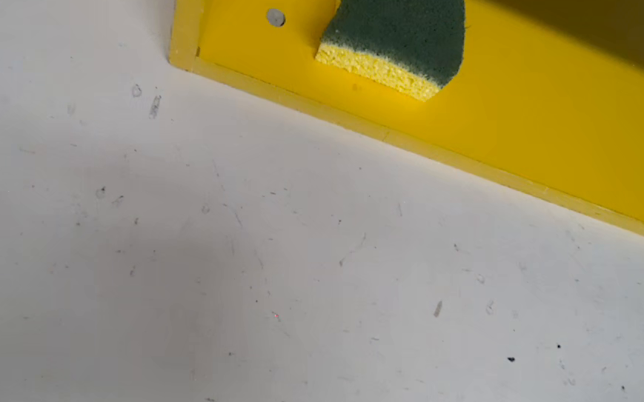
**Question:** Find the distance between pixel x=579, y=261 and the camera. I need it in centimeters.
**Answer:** Approximately 28.2 centimeters

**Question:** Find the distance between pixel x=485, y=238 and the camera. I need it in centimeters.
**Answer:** Approximately 26.5 centimeters

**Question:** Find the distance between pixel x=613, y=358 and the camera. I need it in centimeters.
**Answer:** Approximately 27.0 centimeters

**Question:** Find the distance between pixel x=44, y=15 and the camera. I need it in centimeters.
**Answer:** Approximately 21.8 centimeters

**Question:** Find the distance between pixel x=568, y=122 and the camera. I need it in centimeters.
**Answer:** Approximately 29.5 centimeters

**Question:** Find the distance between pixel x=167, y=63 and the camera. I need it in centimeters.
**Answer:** Approximately 23.1 centimeters

